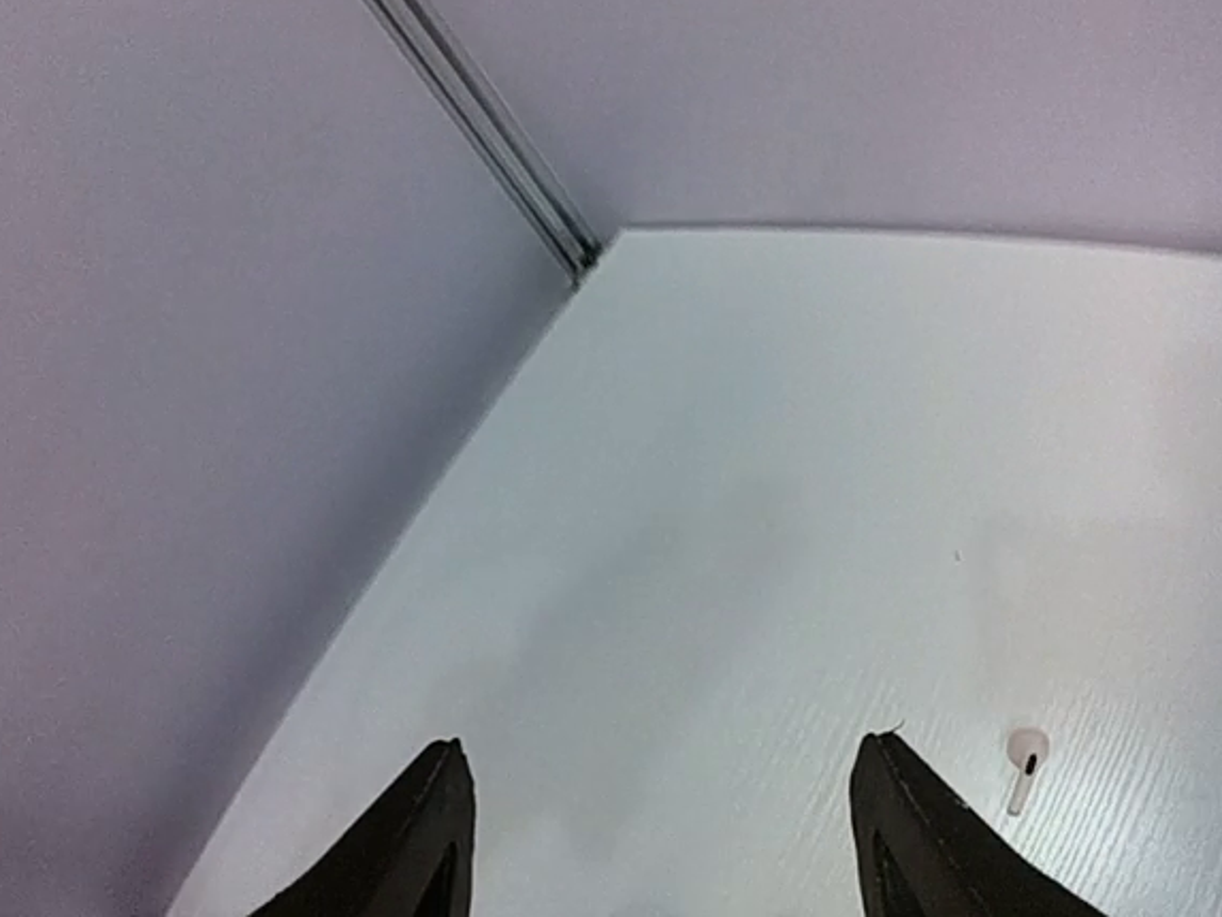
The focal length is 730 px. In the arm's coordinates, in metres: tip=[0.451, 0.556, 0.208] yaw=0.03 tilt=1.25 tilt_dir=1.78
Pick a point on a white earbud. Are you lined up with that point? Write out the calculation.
White earbud: at (1026, 747)
Where the gripper would land if lowered vertically: (921, 872)
Error right in the picture ≈ 0.048 m
Error up in the picture ≈ 0.038 m
Picture right, in the arm's axes = (cos(yaw), sin(yaw)) = (cos(0.03), sin(0.03)) = (1.000, 0.030)
Picture up, in the arm's axes = (-sin(yaw), cos(yaw)) = (-0.030, 1.000)
Move = error right × picture right + error up × picture up = 0.048 × (1.000, 0.030) + 0.038 × (-0.030, 1.000) = (0.047, 0.039) m
Goal = tip + move = (0.451, 0.556) + (0.047, 0.039) = (0.498, 0.595) m
Length of the move = √(0.047² + 0.039²) = 0.061 m
Lined up (within 0.02 m)? 0.061 ≥ 0.02, so no
